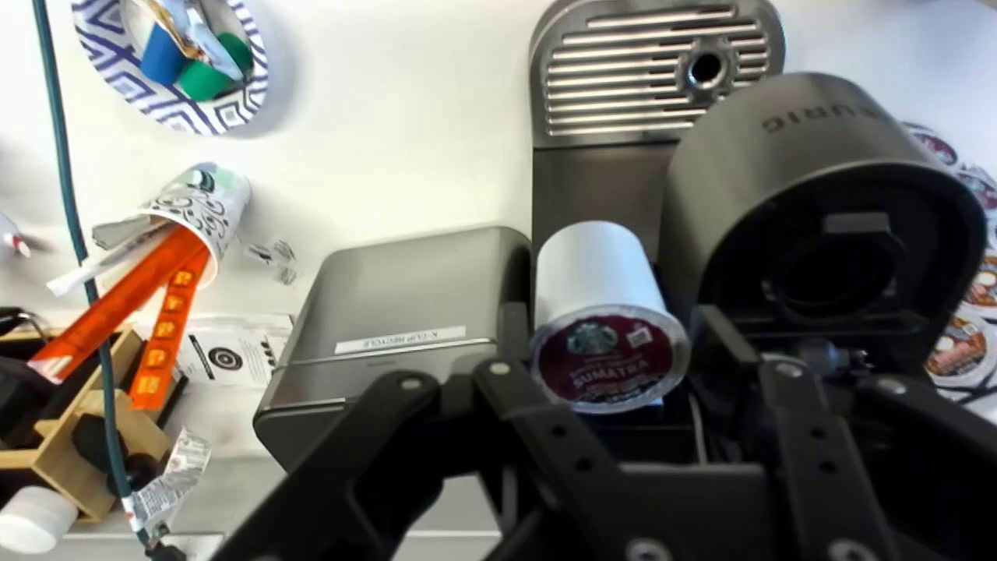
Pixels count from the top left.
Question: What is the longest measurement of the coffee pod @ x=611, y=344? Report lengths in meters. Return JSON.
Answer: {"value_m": 0.061}

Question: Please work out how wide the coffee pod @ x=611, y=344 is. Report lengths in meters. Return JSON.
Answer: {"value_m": 0.039}

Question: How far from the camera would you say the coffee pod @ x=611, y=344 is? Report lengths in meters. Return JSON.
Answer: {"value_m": 0.164}

